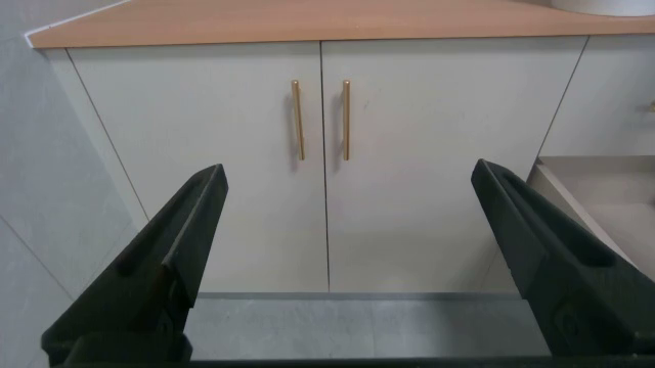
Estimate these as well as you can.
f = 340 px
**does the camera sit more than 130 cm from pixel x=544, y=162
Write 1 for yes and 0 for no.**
0

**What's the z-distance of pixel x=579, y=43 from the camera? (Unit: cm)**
Pixel x=579, y=43 sits about 49.5 cm away.

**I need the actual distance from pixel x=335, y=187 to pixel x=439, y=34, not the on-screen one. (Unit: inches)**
Looks like 12.9 in.

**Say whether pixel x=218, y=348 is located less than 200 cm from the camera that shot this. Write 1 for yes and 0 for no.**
1

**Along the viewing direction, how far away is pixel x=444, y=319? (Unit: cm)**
Close to 94.1 cm.

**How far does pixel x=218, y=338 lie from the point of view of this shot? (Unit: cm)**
91.3 cm from the camera.

